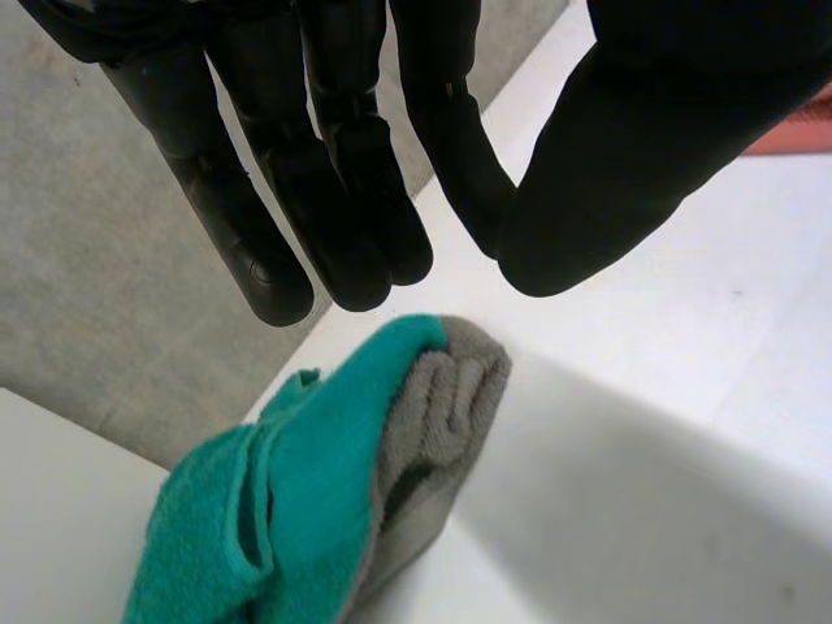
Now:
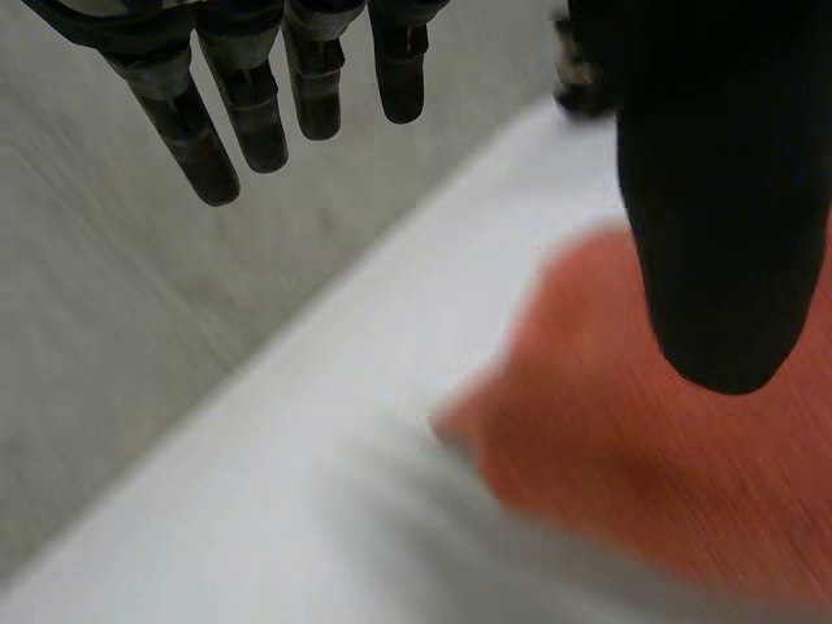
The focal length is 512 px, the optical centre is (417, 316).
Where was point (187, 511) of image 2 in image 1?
[453, 227]
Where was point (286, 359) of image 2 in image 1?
[496, 122]
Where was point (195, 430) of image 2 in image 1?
[427, 197]
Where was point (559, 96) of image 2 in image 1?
out of view
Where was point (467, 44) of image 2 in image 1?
out of view
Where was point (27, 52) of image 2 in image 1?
out of view
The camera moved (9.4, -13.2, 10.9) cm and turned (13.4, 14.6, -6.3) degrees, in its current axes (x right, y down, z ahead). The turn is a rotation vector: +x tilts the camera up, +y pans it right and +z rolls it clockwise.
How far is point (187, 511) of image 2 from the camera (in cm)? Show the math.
Match in image 1: (453, 227)
Lens distortion: small
Without the rotation = (453, 227) rotated by (-13.4, -14.6, 6.3) degrees = (324, 345)
Shift in y = 345 − 511 = -166 px
Pixels from centre = 345 − 316 = 29 px
Depth = (focal length × move down − pixels from centre × move ahead) / shift = (512 × (-13.2) − 29 × 10.9) / (-166) = (-6758.4 − 316.1) / (-166) = -7074.5 / (-166) = 42.6 cm
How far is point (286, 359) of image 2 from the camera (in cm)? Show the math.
Match in image 1: (496, 122)
Lens distortion: small
Without the rotation = (496, 122) rotated by (-13.4, -14.6, 6.3) degrees = (377, 254)
Shift in y = 254 − 359 = -105 px
Pixels from centre = 254 − 316 = -62 px
Depth = (focal length × move down − pixels from centre × move ahead) / shift = (512 × (-13.2) − (-62) × 10.9) / (-105) = (-6758.4 − (-675.8)) / (-105) = -6082.6 / (-105) = 57.9 cm
